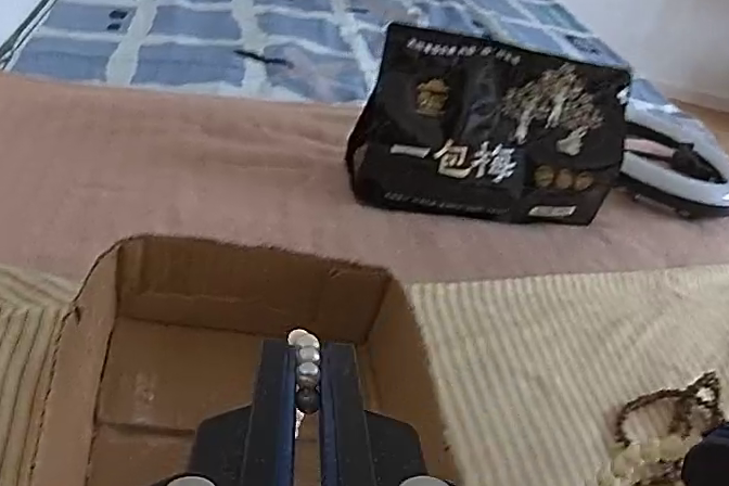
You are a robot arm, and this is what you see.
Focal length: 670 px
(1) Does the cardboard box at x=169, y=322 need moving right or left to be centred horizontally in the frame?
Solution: right
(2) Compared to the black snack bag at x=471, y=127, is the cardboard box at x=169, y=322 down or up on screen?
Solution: down
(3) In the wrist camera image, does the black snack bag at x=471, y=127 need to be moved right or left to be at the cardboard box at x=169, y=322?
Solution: left
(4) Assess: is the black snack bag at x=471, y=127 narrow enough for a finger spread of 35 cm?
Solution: yes
